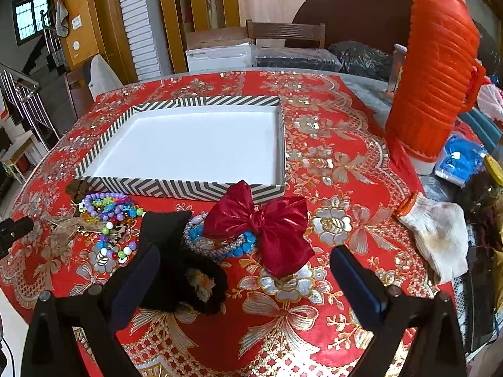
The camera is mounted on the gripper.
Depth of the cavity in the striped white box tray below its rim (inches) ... 1.4 inches
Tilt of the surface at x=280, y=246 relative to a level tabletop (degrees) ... 10 deg
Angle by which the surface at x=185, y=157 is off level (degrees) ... 1 deg
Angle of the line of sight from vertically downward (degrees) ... 41 deg
